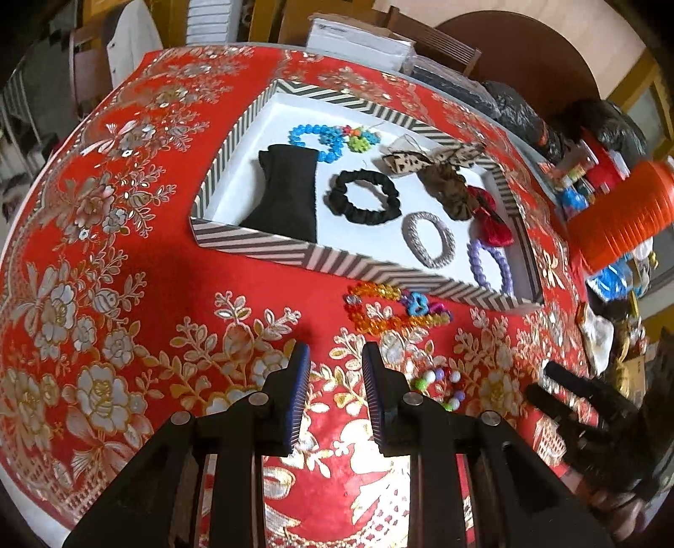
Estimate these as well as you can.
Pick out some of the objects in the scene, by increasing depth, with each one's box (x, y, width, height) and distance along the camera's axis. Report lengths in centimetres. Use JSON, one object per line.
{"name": "black folded cloth", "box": [240, 144, 78, 99], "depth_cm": 16.4}
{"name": "colorful beaded bracelet", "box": [410, 366, 56, 45], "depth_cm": 18.1}
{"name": "orange beaded bracelet", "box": [344, 282, 107, 54], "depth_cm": 18.4}
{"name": "black scrunchie", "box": [328, 170, 73, 56], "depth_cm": 20.8}
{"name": "leopard print bow", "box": [382, 143, 104, 32], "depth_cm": 23.7}
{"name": "blue beaded bracelet", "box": [289, 125, 55, 38], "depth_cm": 24.4}
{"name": "purple beaded bracelet", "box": [468, 239, 46, 56], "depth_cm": 24.4}
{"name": "red velvet bow", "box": [468, 185, 46, 62], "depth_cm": 24.7}
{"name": "brown scrunchie", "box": [418, 164, 61, 57], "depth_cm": 25.4}

